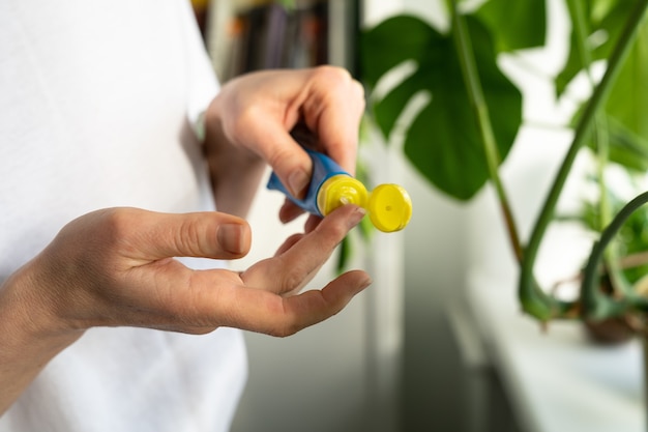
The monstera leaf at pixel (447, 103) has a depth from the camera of 34.0in.
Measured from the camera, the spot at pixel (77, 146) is 19.7in away.
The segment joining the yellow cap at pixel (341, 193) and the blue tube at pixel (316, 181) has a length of 1.8in.
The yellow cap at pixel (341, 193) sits 19.1in from the camera.
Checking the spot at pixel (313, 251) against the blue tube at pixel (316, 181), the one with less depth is the spot at pixel (313, 251).
